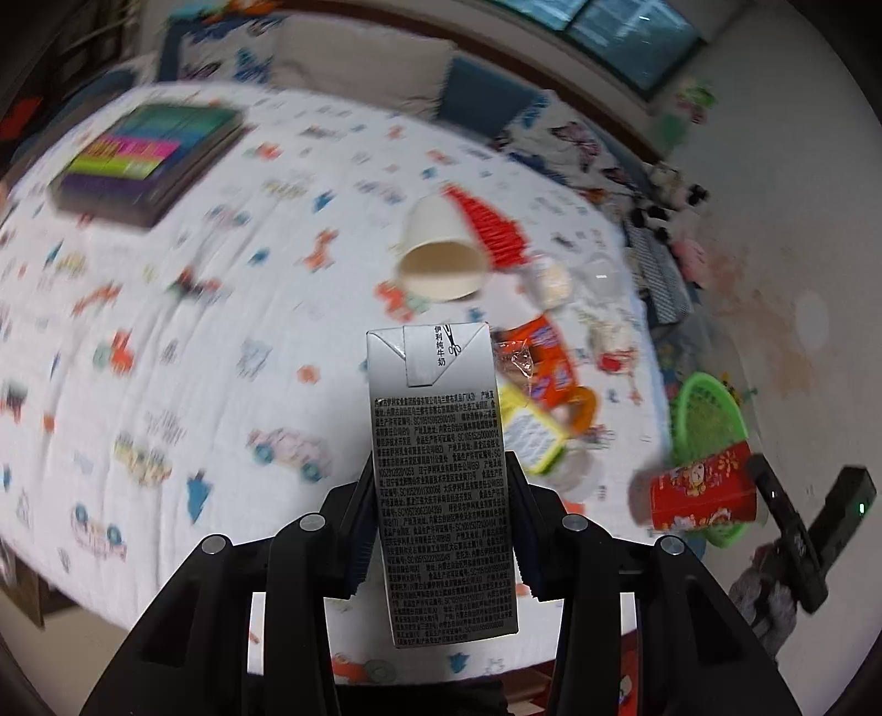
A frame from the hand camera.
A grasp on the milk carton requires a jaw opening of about 40 mm.
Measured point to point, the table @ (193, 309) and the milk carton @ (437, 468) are 223 mm apart.
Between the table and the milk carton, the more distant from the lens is the table.
